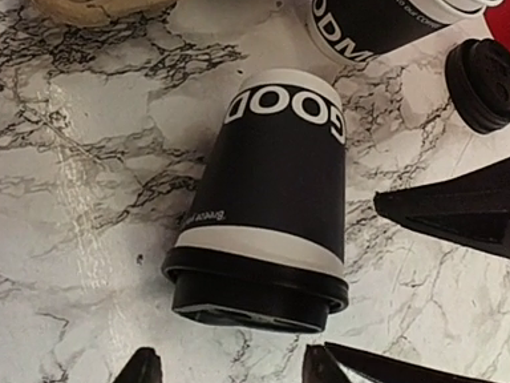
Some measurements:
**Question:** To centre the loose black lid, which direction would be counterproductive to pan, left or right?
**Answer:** Left

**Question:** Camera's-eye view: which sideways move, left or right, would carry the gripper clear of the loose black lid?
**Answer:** Left

